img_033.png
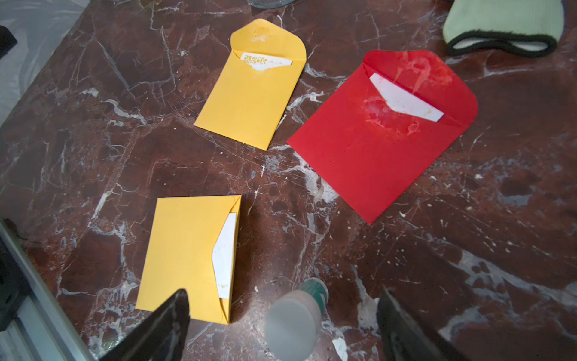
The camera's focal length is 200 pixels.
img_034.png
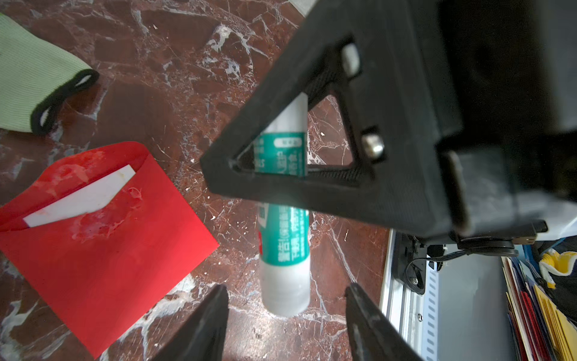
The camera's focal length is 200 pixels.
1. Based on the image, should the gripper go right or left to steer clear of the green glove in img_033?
left
